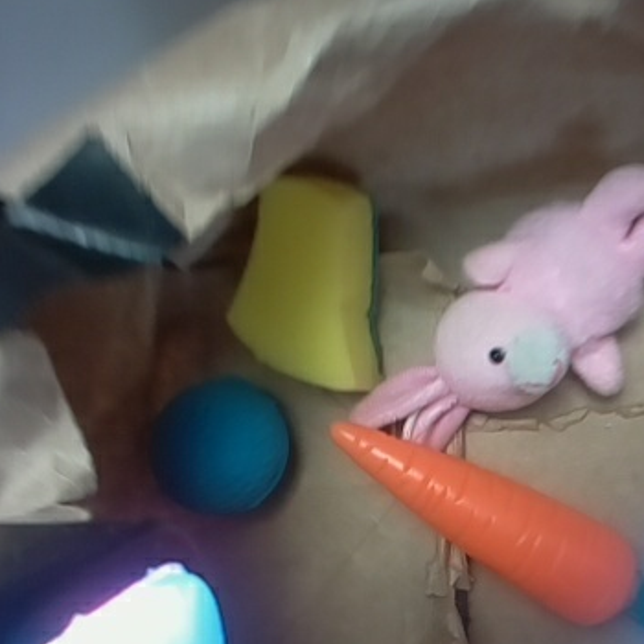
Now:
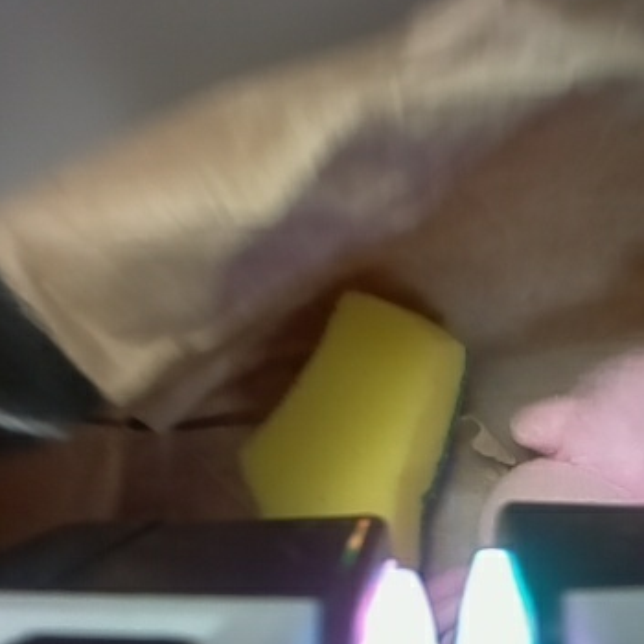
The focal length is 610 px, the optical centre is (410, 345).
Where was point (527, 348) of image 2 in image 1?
[472, 197]
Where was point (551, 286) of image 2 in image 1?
[491, 145]
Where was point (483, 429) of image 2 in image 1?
[430, 262]
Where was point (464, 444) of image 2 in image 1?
[413, 273]
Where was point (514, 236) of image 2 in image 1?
[460, 104]
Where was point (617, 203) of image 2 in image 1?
[540, 77]
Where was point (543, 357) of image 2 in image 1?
[485, 205]
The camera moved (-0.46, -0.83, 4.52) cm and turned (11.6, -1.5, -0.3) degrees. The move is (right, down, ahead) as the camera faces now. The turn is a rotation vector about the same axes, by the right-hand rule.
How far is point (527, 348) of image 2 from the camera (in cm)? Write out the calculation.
In image 1: (472, 197)
Lens distortion: small
Corrected for the turn = (472, 197) rotated by (-11.6, 1.5, 0.3) degrees = (487, 323)
Disparity in x = 487 − 527 = -40 px
Pixels from centre = 487 − 410 = 77 px
Depth = (focal length × move right − pixels from centre × move ahead) ÷ disparity = (610 × (-0.46) − 77 × 4.52) ÷ (-40) = (-280.6 − 348.04) ÷ (-40) = -628.64 ÷ (-40) = 15.7 cm
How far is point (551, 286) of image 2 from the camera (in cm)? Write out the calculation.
In image 1: (491, 145)
Lens distortion: small
Corrected for the turn = (491, 145) rotated by (-11.6, 1.5, 0.3) degrees = (504, 275)
Disparity in x = 504 − 551 = -47 px
Pixels from centre = 504 − 410 = 94 px
Depth = (focal length × move right − pixels from centre × move ahead) ÷ disparity = (610 × (-0.46) − 94 × 4.52) ÷ (-47) = (-280.6 − 424.88) ÷ (-47) = -705.48 ÷ (-47) = 15.0 cm
